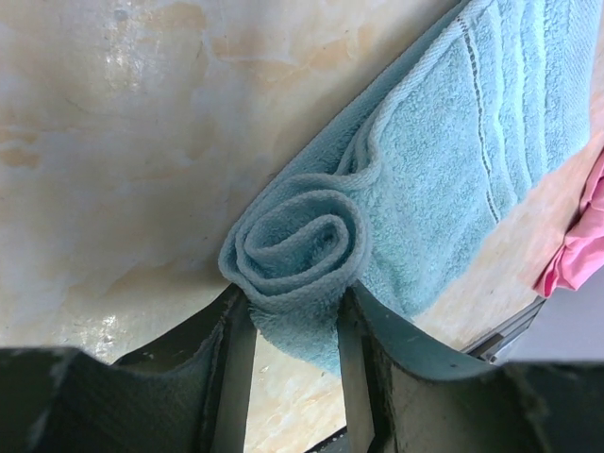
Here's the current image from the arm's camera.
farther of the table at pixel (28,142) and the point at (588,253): the point at (588,253)
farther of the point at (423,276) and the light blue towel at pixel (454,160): the point at (423,276)
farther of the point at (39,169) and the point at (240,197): the point at (240,197)
